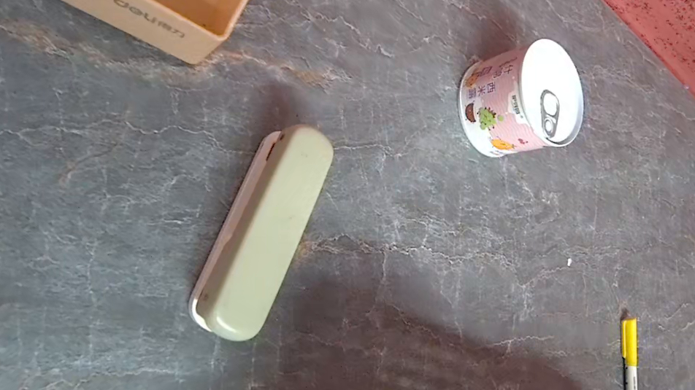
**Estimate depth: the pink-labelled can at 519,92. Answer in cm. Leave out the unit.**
34.3

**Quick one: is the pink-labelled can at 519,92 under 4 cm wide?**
No.

